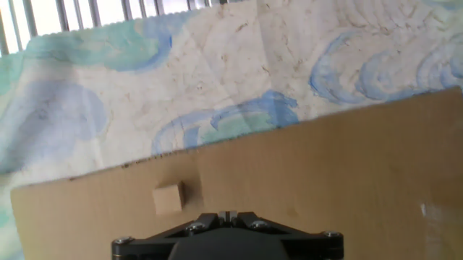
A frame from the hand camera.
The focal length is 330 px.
**Give your best guess for how wide the small block is.**
3.5 cm

**How far away from the viewer does the small block sit?**
39.5 cm

